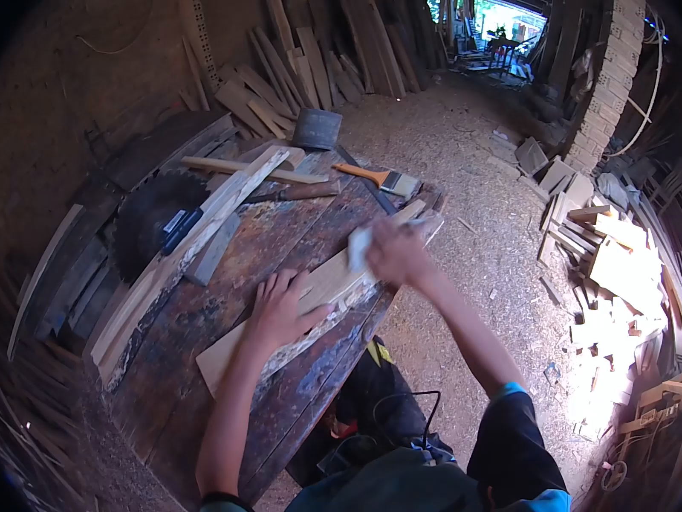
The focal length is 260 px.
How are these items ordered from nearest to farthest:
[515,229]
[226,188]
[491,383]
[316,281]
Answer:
[491,383], [316,281], [226,188], [515,229]

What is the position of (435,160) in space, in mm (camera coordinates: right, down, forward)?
(680, -697, 1730)

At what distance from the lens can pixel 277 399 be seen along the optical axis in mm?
320

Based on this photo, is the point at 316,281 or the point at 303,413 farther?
the point at 316,281

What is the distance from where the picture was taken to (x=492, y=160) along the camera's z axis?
1.762m

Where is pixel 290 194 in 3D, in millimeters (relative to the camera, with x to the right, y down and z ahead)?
(-103, -127, 522)

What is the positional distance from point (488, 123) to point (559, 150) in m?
0.973

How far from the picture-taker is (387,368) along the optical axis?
0.521m

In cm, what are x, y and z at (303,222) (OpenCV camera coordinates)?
(-7.2, -6.4, 50.2)

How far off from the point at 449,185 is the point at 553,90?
2.329 meters

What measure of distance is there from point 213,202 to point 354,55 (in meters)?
2.615

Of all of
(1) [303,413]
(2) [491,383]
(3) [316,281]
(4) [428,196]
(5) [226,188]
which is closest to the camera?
(2) [491,383]

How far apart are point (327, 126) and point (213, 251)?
40.5 centimetres

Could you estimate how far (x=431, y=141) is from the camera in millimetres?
1869

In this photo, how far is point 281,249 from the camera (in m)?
0.468

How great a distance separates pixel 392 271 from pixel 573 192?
1866mm

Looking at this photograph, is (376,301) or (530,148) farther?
(530,148)

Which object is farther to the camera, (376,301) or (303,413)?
(376,301)

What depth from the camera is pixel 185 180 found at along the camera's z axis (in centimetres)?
47.8

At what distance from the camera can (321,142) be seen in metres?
0.608

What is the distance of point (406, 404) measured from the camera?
0.465 meters

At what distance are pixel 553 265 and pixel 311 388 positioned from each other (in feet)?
5.168

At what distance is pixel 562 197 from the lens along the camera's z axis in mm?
1312
